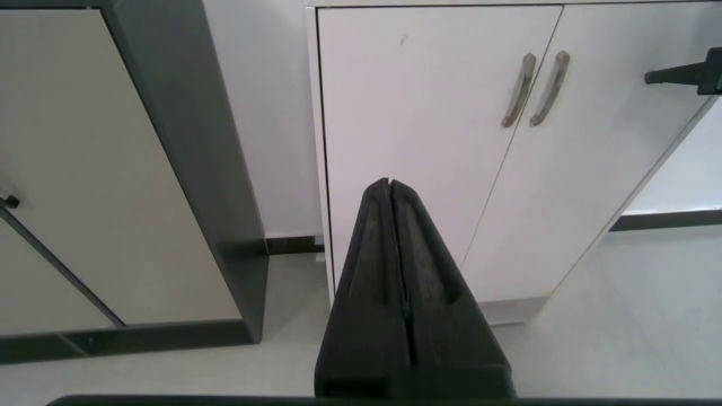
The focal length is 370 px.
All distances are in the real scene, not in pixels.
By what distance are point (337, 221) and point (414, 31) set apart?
28.0cm

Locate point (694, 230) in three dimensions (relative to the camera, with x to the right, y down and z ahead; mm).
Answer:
(992, 67, 1080)

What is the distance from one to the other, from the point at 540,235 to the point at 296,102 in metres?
0.490

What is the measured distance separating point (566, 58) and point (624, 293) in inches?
32.51

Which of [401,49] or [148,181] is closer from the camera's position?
[401,49]

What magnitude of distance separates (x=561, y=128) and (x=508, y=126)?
0.234ft

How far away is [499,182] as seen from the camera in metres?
0.513

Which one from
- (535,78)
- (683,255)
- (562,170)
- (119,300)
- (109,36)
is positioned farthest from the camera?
(683,255)

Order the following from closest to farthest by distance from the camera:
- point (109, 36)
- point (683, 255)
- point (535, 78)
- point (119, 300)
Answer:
point (109, 36) < point (535, 78) < point (119, 300) < point (683, 255)

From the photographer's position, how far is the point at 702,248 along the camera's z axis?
1.042 metres

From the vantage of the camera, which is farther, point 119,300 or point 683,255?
point 683,255

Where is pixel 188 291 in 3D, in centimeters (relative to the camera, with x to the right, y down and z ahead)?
(-29.7, 14.6, 64.2)

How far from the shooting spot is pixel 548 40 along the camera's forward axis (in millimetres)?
368

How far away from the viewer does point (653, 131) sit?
0.472m

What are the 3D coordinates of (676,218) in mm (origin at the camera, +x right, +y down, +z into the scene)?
(931, 30, 1070)

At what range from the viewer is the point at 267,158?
767 millimetres

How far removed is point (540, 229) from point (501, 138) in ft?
0.759

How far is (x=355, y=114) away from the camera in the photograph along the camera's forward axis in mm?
409

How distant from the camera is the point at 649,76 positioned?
1.340ft

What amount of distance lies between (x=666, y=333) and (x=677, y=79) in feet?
2.553

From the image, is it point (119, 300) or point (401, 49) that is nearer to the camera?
point (401, 49)

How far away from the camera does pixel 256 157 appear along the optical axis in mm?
765

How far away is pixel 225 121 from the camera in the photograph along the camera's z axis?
2.092 ft
